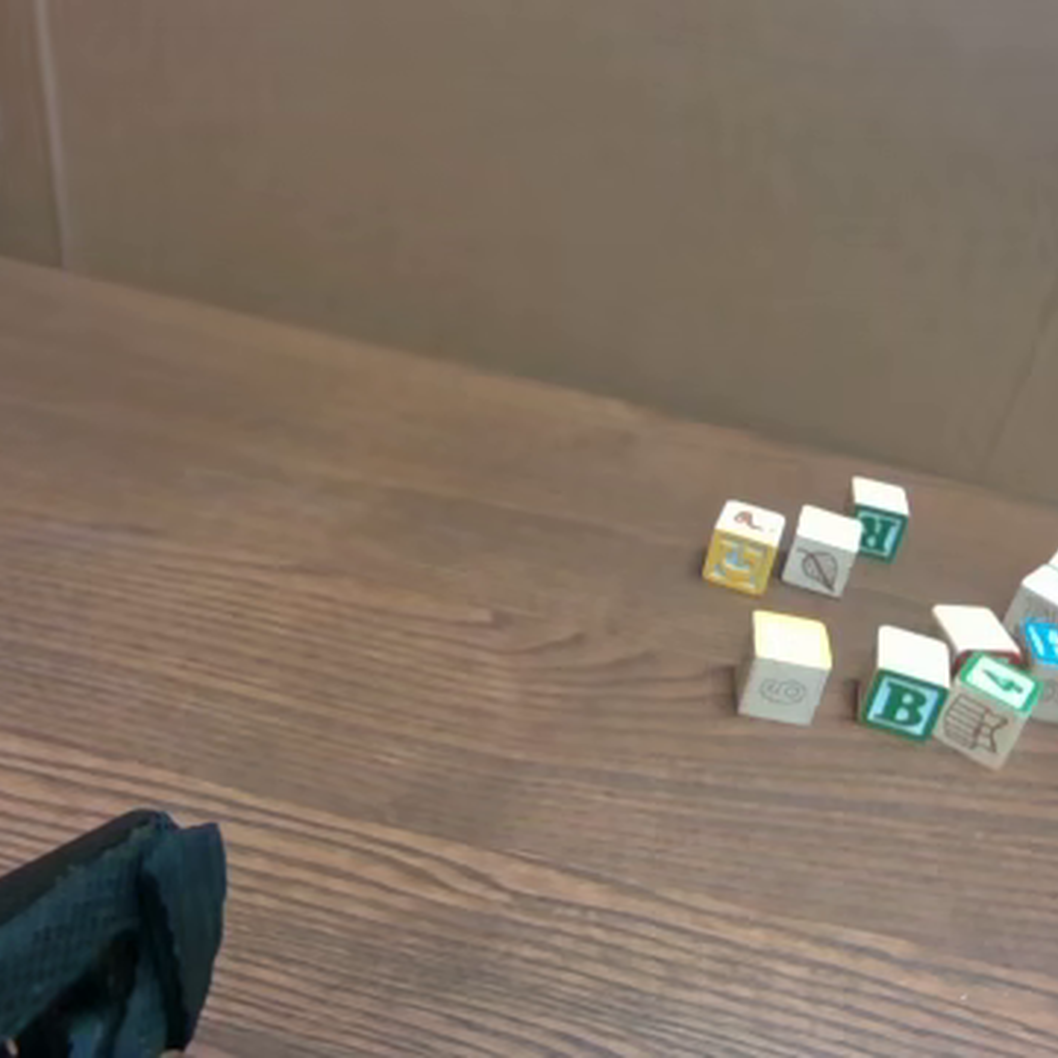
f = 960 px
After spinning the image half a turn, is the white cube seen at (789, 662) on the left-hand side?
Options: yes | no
yes
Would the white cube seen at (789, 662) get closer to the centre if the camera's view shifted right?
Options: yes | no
yes
